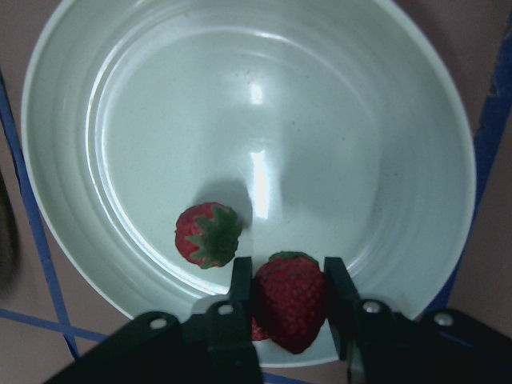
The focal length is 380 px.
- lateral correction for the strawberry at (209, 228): left
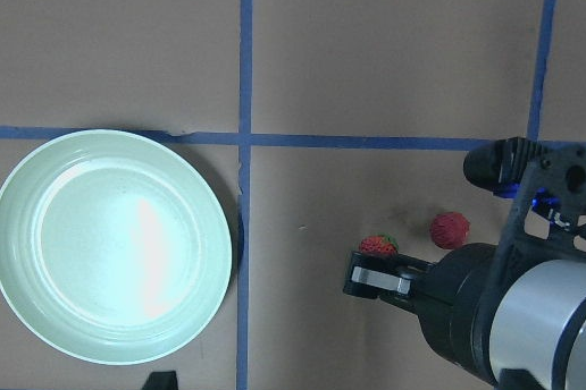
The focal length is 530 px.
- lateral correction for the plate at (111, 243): left
